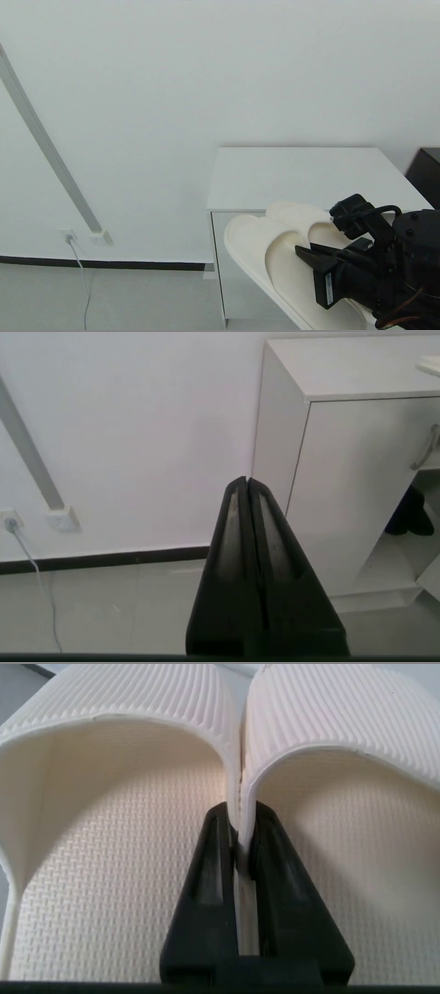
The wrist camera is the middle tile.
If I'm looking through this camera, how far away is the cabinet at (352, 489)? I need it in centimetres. 64.6
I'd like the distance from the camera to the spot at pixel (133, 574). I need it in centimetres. 119.9
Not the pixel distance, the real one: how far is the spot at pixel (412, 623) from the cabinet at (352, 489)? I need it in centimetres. 78.4
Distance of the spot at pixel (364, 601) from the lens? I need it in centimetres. 111.4
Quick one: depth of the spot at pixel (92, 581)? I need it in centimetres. 117.9
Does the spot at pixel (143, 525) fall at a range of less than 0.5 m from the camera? No
